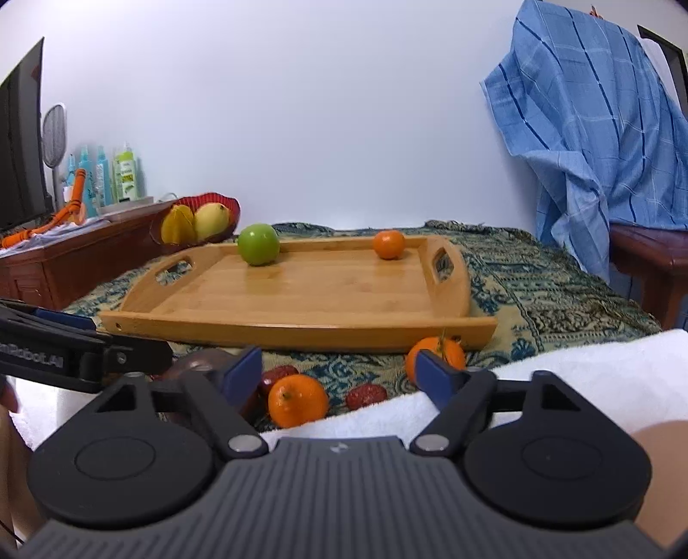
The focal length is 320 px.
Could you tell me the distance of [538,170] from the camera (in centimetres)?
66.3

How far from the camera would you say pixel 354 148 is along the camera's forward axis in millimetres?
781

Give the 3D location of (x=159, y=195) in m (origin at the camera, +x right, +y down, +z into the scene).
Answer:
(-0.583, -0.253, 0.901)

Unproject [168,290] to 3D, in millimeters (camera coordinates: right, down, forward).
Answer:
(-214, 20, 362)

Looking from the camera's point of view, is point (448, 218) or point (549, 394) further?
point (448, 218)

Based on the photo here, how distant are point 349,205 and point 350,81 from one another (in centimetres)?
33.7

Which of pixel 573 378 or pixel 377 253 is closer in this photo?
pixel 573 378

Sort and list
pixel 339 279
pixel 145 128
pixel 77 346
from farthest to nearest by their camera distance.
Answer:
pixel 145 128 → pixel 339 279 → pixel 77 346

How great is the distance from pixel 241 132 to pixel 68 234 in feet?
1.75

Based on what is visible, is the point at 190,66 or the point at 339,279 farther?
the point at 190,66

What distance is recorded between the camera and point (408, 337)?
229 mm

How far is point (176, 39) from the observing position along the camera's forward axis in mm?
727

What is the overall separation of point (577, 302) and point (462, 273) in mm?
154

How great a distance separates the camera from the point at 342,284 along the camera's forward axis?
35.2 cm

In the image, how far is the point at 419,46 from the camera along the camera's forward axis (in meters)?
0.67

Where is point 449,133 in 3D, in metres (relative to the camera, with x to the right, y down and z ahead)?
(0.278, -0.360, 0.731)

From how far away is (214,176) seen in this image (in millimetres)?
857

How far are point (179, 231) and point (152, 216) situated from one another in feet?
0.58

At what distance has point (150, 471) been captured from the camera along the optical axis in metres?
0.04

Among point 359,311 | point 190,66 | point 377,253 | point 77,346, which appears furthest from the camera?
point 190,66

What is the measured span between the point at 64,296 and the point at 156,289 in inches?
12.40

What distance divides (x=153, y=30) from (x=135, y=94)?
0.816 feet

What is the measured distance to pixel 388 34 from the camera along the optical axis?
2.182 ft
